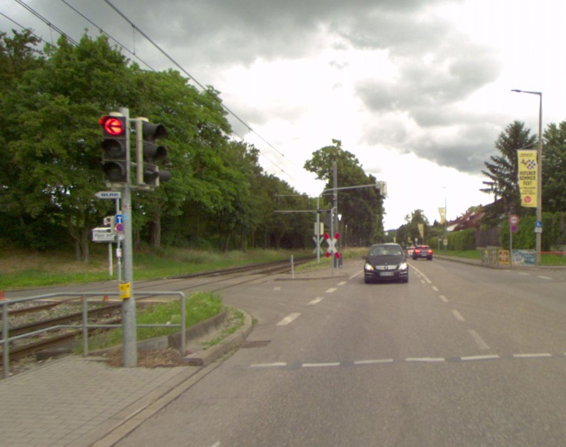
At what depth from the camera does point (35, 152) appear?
30.8 meters

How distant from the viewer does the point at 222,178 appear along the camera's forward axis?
48720 millimetres

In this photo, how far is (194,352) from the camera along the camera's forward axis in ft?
24.1

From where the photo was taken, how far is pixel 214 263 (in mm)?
40370

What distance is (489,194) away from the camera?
50.4m

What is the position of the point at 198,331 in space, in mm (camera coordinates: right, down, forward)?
(-1306, 1811, 8069)

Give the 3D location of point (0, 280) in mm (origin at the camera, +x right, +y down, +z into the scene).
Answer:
(-13703, 3020, 26937)

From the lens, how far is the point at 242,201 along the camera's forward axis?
171 ft

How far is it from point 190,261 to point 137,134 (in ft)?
113

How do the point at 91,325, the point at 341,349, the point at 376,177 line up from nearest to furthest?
the point at 341,349 < the point at 91,325 < the point at 376,177

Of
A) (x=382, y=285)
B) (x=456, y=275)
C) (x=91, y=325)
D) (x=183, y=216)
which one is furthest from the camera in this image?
(x=183, y=216)

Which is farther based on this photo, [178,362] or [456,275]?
[456,275]

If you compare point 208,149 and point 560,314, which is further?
point 208,149

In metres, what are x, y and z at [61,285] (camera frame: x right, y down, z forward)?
(-10.20, 3.07, 25.05)

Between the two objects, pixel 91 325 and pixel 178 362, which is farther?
pixel 91 325

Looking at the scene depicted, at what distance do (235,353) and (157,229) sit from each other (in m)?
34.4

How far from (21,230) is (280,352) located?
96.2ft

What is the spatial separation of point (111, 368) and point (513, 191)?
47.8 meters

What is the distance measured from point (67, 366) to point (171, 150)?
29.6 metres

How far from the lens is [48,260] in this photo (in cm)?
3324

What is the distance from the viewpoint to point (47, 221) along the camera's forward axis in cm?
3268

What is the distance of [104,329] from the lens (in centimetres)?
1014

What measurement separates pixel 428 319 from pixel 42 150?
82.8 ft
